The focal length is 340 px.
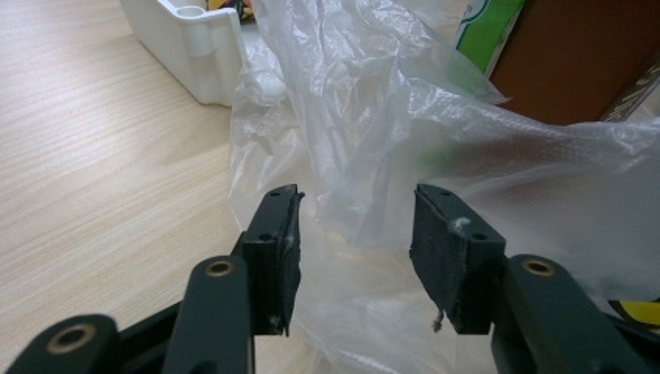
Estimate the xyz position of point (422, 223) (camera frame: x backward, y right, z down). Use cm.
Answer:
(-9.6, 2.6, 1.0)

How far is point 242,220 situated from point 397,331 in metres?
0.105

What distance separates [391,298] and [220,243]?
0.099 meters

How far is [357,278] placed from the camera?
18.3 cm

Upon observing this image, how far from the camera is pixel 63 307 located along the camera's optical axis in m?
0.162

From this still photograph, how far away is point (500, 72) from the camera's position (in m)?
0.152

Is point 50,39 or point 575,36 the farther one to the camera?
point 50,39

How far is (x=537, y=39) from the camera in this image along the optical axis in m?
0.136

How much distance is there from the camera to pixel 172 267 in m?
0.180

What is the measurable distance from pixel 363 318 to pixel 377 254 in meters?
0.038

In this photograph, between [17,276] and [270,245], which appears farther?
[17,276]

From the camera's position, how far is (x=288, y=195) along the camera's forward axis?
3.80 inches

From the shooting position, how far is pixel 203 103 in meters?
0.269

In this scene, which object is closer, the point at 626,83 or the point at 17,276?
the point at 626,83

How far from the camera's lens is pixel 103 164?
223 millimetres

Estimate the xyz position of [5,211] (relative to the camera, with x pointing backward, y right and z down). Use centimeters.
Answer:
(-19.4, -18.8, 1.4)
